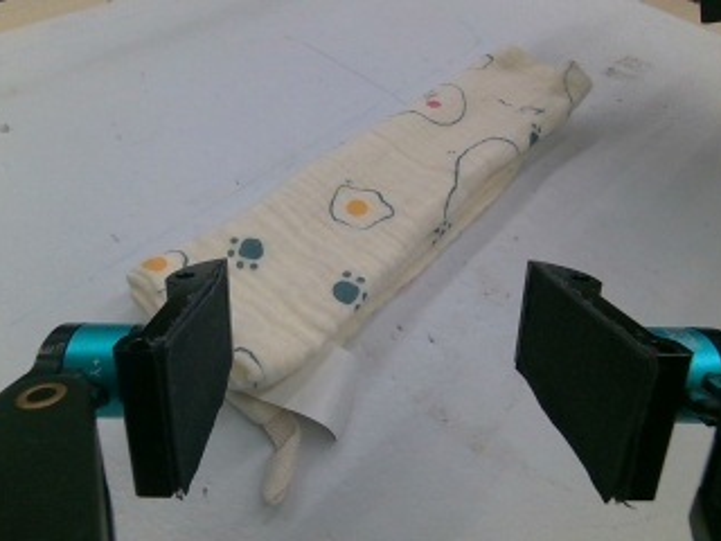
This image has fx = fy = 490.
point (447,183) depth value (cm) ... 22.9
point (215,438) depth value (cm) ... 16.8
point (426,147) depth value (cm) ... 25.4
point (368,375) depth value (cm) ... 19.4
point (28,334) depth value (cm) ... 17.9
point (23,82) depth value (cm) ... 26.8
